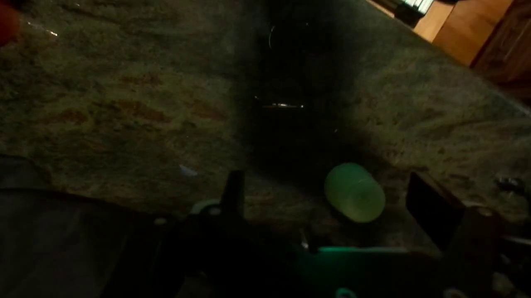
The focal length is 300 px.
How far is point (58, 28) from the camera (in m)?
0.456
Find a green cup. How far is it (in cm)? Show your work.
Pixel: (356, 193)
Edges: (337, 210), (372, 176)
Span in pixels = √((372 - 337)² + (210 - 176)²) = 49 px
Physical span ≈ 6.8 cm
Distance = focal length · physical span / span in pixels = 300 · 6.8 / 49 = 41.6 cm
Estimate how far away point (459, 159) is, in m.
0.474
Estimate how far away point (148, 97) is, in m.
0.466
